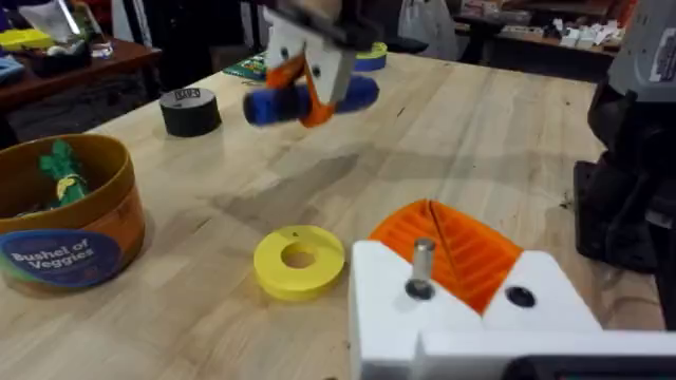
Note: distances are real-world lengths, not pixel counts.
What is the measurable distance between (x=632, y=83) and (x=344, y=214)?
0.978 feet

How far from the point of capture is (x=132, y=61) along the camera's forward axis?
4.173ft

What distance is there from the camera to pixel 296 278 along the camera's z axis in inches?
13.84

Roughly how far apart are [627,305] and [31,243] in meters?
0.515

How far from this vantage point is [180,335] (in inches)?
12.64

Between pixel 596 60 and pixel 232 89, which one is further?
pixel 596 60

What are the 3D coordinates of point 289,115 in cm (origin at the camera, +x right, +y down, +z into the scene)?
(-4.7, -8.1, 39.7)

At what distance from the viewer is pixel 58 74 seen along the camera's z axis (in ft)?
3.712

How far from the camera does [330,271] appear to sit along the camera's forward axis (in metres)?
0.360

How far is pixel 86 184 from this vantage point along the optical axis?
371 mm

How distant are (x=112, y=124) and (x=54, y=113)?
113.80 inches

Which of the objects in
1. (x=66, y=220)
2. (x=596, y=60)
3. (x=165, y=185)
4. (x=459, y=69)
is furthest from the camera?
(x=596, y=60)

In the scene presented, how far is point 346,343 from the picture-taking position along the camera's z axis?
318 mm

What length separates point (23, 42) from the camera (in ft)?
4.279

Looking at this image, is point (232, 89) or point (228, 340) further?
point (232, 89)

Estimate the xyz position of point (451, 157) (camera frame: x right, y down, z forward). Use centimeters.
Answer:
(17.0, -5.3, 56.0)

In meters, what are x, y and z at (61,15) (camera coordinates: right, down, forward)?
(-0.951, -0.622, 1.338)

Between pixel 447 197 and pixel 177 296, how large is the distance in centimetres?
32.5

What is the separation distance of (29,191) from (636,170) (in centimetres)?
60.4

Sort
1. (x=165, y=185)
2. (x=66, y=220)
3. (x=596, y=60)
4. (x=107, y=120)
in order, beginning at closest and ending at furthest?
(x=66, y=220)
(x=165, y=185)
(x=596, y=60)
(x=107, y=120)

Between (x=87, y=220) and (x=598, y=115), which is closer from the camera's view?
(x=87, y=220)

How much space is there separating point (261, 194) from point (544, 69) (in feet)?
5.263

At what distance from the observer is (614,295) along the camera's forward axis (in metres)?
0.362
